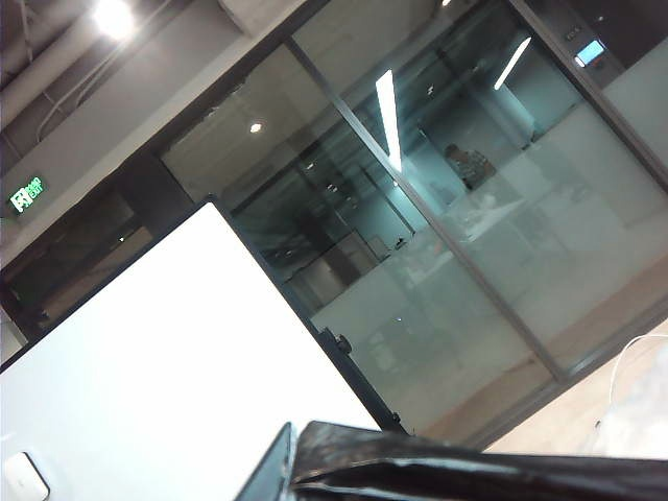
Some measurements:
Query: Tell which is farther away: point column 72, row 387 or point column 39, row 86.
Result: Point column 39, row 86
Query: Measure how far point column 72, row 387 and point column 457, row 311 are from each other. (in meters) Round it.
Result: About 2.2 m
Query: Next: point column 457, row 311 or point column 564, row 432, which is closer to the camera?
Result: Point column 564, row 432
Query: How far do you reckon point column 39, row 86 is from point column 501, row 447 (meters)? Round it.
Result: About 3.1 m
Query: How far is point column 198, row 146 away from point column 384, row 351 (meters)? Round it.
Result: About 1.8 m
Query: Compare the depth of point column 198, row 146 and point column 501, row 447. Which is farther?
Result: Point column 198, row 146
